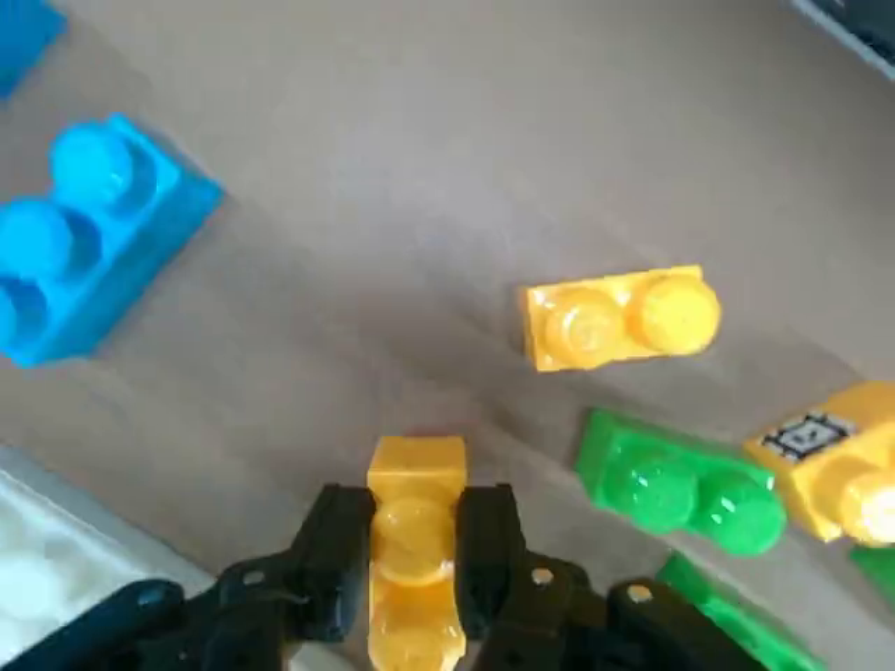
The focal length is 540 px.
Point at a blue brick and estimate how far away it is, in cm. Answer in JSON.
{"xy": [84, 231], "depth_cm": 18.2}
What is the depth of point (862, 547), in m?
0.238
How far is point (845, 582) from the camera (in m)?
0.241
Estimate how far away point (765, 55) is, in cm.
21.9
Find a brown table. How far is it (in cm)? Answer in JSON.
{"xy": [378, 210], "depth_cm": 22.6}
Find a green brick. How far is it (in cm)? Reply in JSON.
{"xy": [683, 482], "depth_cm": 18.2}
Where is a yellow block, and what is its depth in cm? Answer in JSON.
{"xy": [416, 558], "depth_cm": 13.5}
